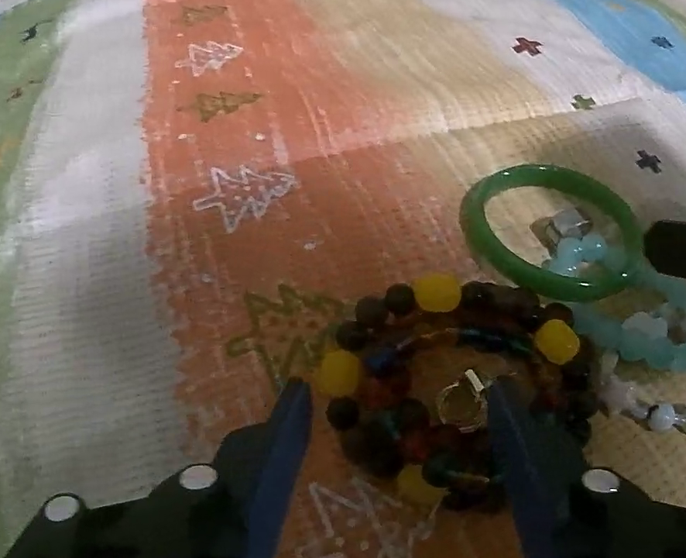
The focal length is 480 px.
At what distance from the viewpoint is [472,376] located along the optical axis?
0.139 metres

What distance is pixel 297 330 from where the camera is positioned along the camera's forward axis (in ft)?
0.513

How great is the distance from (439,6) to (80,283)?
294 mm

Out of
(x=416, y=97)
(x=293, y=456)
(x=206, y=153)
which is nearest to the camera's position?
(x=293, y=456)

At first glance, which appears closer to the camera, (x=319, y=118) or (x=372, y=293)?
(x=372, y=293)

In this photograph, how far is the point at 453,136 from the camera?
0.697 feet

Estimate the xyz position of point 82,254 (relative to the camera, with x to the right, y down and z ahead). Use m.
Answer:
(-0.107, -0.010, 0.174)

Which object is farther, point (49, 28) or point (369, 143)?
point (49, 28)

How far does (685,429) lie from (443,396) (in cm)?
8.8

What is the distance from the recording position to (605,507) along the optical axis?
64 millimetres

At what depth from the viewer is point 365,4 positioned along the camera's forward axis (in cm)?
30.1

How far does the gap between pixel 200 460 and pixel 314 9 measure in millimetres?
292

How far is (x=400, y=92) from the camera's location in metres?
0.234

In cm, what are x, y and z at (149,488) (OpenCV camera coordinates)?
(-5.9, 6.2, 12.4)

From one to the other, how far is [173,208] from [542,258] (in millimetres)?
150

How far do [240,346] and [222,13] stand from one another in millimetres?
260

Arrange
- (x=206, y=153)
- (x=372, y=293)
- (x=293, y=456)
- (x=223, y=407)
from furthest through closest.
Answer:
(x=206, y=153) → (x=372, y=293) → (x=223, y=407) → (x=293, y=456)

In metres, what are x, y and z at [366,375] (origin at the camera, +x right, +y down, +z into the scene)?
(0.006, 0.027, 0.133)

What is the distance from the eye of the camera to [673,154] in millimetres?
208

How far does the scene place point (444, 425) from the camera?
131mm

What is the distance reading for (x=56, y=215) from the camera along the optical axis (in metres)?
0.186

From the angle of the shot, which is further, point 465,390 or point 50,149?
point 50,149

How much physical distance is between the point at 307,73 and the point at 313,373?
0.567ft
